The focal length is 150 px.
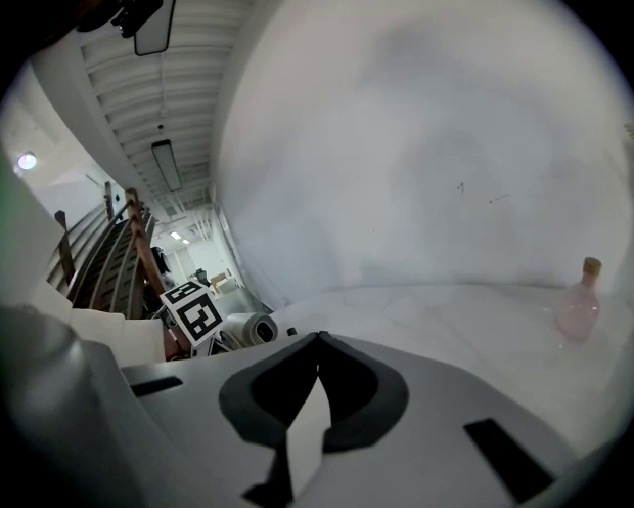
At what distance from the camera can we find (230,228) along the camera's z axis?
2146 millimetres

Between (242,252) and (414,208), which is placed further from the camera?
(242,252)

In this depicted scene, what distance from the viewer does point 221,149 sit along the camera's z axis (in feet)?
4.19

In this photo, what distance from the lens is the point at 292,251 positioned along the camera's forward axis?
2.830 ft

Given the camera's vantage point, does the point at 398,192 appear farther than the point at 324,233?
No

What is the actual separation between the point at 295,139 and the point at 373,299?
0.62 m

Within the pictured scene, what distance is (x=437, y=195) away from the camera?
269 millimetres

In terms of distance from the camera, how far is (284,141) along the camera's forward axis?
0.56m

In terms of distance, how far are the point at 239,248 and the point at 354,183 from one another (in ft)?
6.83

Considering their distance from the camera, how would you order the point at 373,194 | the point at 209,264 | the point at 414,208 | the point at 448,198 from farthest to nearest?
1. the point at 209,264
2. the point at 373,194
3. the point at 414,208
4. the point at 448,198

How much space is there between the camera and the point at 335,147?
0.41 meters

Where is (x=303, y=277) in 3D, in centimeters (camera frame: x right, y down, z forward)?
(-8.1, 13.4, 88.8)

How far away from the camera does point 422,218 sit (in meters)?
0.31

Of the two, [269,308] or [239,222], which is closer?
[239,222]

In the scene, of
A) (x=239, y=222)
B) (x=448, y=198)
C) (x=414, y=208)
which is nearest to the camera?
(x=448, y=198)

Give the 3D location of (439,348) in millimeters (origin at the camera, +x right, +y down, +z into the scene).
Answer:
(186, 144, 175)

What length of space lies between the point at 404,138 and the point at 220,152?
1.82m

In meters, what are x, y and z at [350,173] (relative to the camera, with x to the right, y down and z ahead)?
(0.096, -0.233, 0.413)

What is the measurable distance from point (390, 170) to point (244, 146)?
3.216 feet

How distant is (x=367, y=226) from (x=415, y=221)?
142 mm

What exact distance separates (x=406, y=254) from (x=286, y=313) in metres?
0.38

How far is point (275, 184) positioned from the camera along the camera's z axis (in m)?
0.74

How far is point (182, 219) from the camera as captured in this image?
314.2cm
